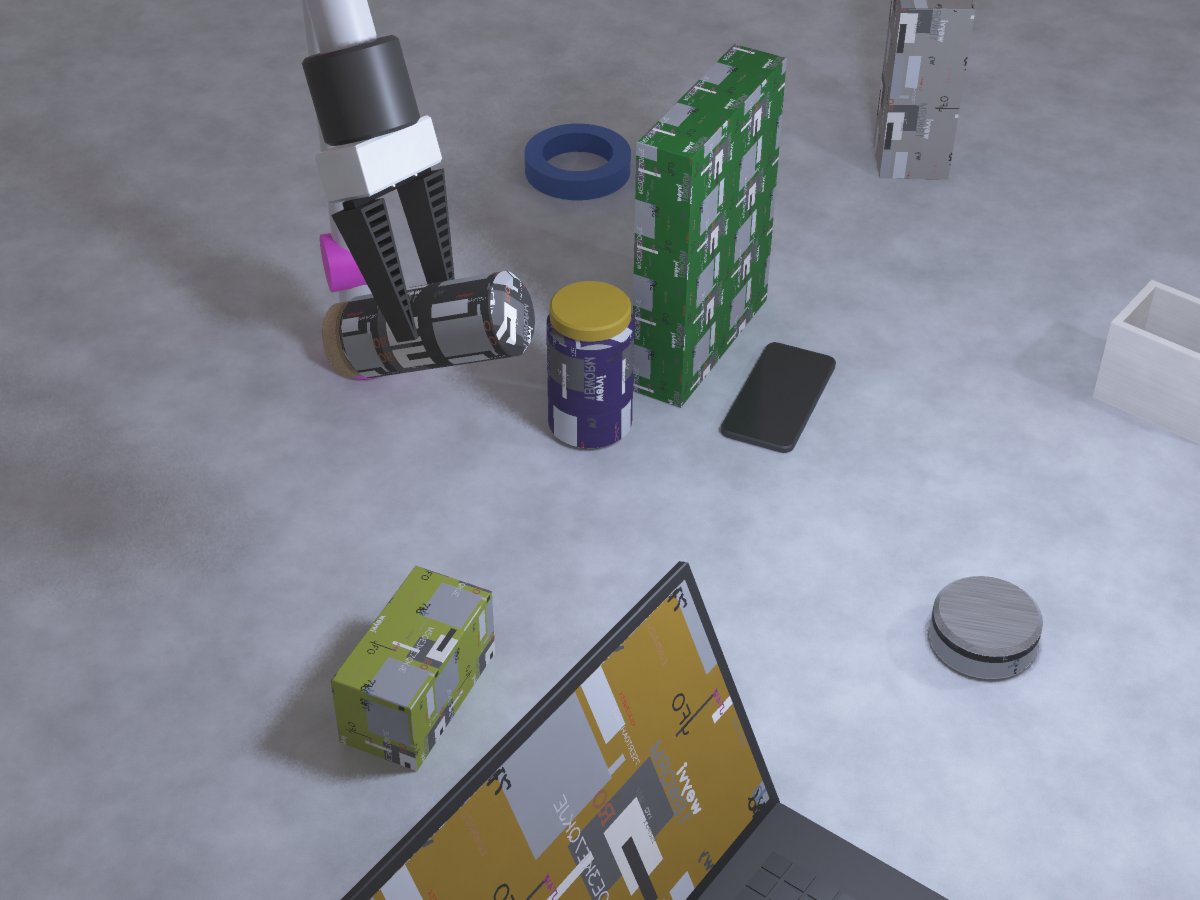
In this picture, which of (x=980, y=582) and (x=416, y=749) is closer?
(x=416, y=749)

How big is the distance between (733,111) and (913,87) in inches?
15.94

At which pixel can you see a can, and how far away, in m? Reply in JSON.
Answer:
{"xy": [985, 627], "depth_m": 1.377}

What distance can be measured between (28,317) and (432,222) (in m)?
0.622

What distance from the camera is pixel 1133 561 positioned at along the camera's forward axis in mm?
1480

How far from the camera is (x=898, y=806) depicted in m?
1.292

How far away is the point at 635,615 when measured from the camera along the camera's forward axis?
115.8 cm

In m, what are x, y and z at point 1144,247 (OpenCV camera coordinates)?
(0.557, -0.207, 1.817)

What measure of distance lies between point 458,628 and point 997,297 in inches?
28.14

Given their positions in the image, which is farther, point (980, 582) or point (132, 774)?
point (980, 582)

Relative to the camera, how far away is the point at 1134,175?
6.287ft

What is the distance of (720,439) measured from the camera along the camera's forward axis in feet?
5.224

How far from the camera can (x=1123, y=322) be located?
1.581 m

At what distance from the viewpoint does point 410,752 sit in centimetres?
130.1

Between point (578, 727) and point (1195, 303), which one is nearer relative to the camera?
point (578, 727)

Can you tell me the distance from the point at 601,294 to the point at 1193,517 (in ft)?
1.776

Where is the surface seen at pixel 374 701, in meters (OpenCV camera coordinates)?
(-0.162, 0.181, 1.279)

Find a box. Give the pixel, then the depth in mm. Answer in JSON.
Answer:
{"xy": [414, 667], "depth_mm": 1295}

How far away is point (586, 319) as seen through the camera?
4.916 ft
